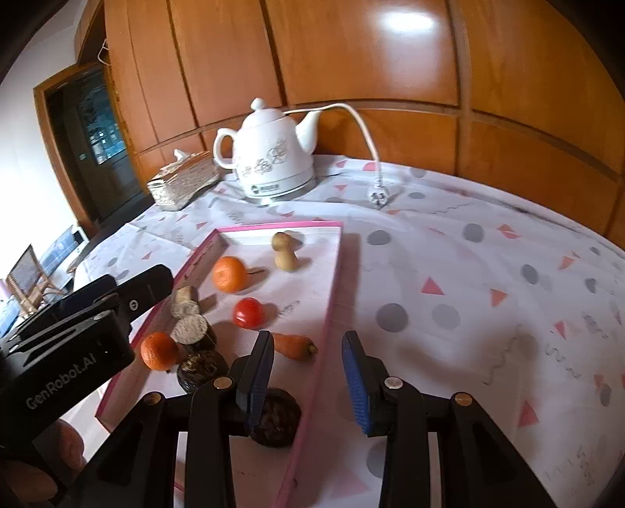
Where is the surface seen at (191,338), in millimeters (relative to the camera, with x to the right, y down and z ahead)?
(-102, 58, 190)

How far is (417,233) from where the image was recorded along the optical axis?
10.92 inches

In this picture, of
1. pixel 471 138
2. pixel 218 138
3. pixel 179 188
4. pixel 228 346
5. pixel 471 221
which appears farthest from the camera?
pixel 179 188

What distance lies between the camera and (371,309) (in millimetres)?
215

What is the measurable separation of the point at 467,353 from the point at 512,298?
0.341 ft

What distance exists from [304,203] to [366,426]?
34.3cm

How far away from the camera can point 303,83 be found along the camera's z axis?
0.39m

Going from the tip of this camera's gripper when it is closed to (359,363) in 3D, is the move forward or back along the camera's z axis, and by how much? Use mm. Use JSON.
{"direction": "back", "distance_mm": 38}

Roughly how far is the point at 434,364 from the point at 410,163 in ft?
1.26

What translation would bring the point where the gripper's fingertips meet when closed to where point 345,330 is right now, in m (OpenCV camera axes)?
(0.032, 0.014, 0.075)

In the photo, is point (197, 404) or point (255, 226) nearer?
point (197, 404)

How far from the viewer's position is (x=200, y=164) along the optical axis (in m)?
0.53

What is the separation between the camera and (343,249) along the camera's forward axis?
0.28 meters

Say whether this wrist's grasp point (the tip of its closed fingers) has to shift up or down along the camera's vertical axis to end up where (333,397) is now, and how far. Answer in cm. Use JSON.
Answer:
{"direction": "down", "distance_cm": 5.6}

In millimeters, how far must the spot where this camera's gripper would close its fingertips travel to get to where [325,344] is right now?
54

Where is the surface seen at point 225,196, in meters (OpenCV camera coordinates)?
(-0.179, -0.169, 0.494)

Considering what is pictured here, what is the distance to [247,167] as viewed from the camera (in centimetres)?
38.6

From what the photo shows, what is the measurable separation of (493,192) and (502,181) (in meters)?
0.04

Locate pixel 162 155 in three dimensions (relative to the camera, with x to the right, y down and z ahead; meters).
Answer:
(-0.665, -0.539, 0.868)

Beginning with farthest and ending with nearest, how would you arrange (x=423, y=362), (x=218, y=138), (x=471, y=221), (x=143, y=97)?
(x=143, y=97)
(x=218, y=138)
(x=471, y=221)
(x=423, y=362)

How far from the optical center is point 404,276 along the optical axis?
0.24 m

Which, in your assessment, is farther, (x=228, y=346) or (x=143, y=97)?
(x=143, y=97)

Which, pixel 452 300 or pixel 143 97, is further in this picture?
pixel 143 97

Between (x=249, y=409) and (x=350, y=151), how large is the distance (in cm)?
50.0

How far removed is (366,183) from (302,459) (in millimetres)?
429

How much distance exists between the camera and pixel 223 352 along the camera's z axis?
0.670 feet

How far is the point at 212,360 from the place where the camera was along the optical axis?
0.569 feet
